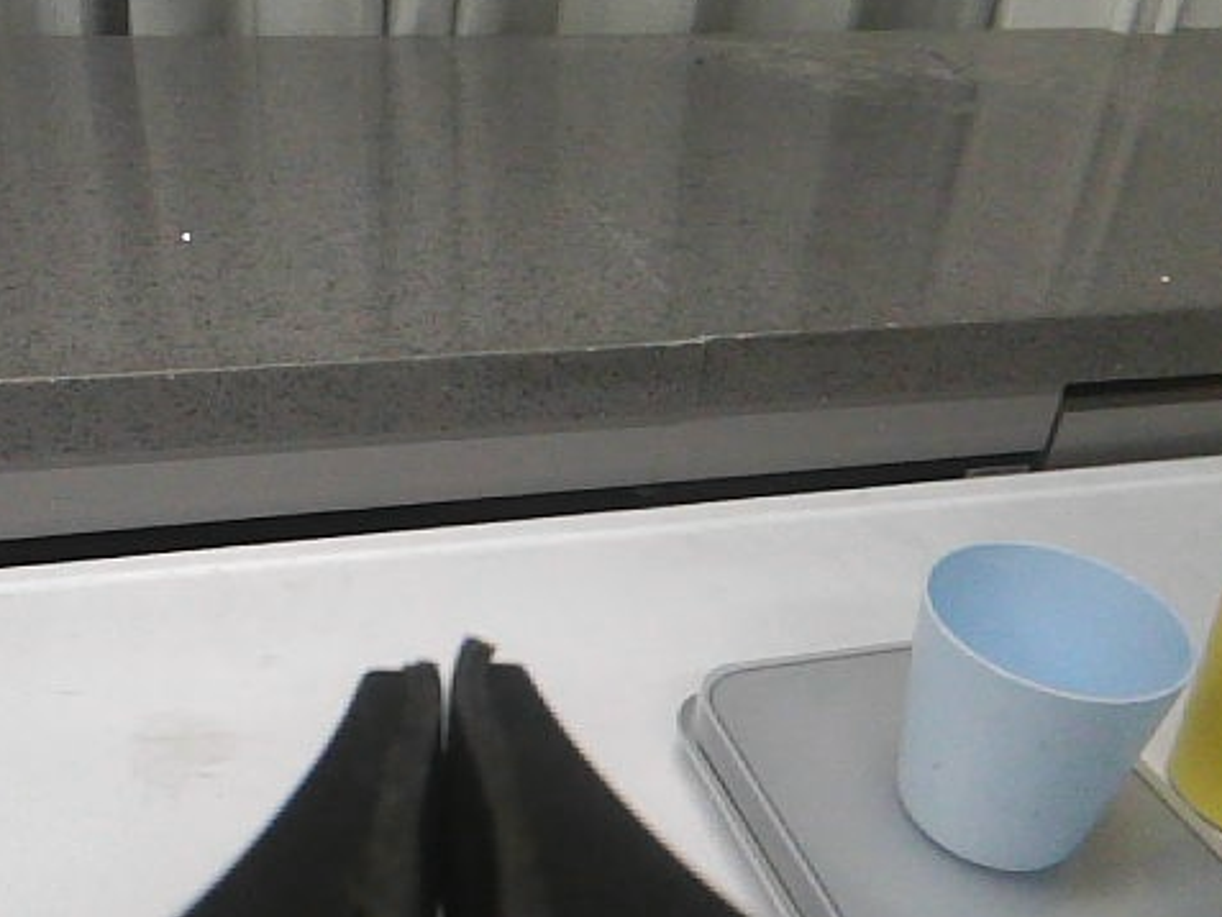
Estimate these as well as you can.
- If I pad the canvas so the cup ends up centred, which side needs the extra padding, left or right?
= right
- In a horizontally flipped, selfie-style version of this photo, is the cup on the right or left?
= left
